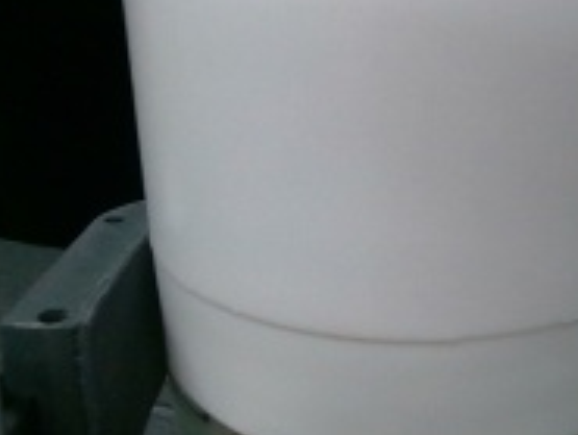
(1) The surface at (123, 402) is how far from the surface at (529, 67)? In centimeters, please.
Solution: About 5.7 centimeters.
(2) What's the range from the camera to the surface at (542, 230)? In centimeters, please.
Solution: Roughly 5.9 centimeters from the viewpoint.
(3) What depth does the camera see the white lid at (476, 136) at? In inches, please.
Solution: Its depth is about 2.2 inches.
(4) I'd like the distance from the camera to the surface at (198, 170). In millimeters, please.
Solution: That's 65 millimeters.
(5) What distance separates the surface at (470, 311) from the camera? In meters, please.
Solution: 0.061 meters, roughly.
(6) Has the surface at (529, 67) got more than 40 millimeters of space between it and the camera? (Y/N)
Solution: Y
